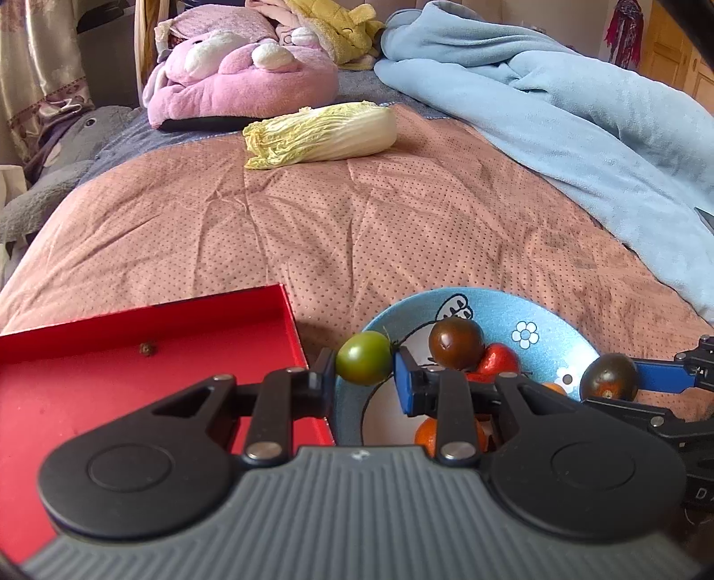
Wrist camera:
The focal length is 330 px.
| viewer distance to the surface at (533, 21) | 65.9 in |
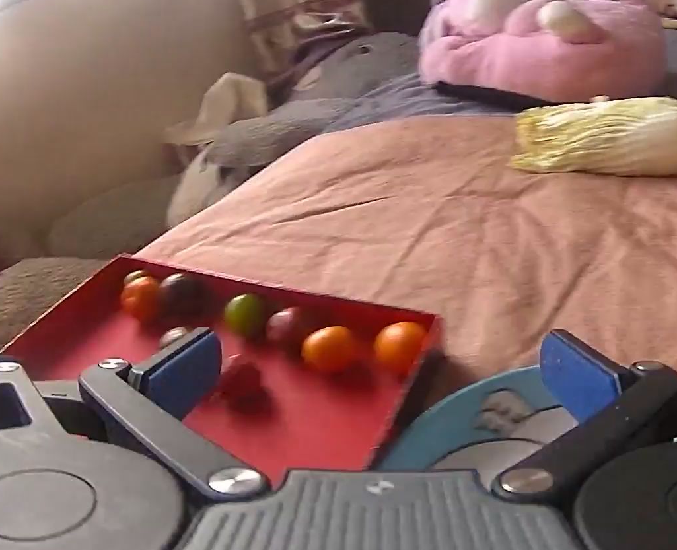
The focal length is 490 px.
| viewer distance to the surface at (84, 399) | 3.2 in |
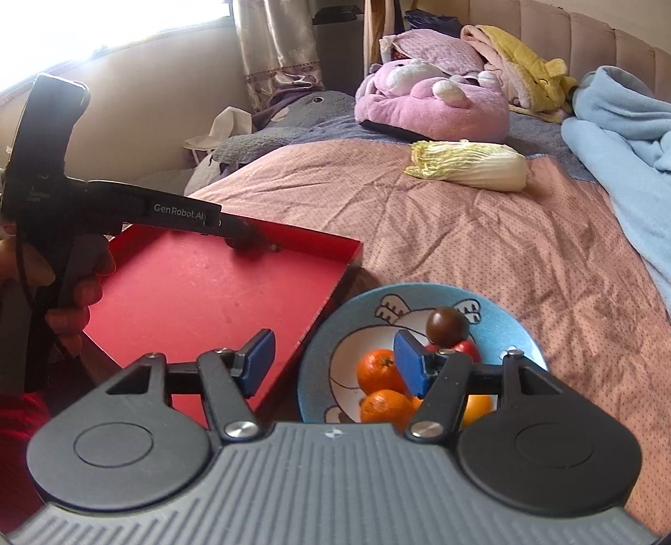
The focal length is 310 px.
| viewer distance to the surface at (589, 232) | 14.0 in |
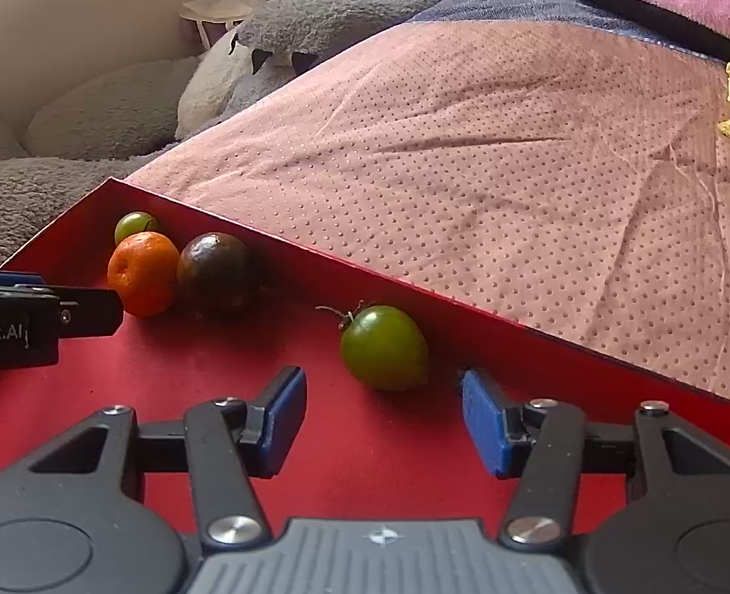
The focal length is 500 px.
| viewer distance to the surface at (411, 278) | 9.2 in |
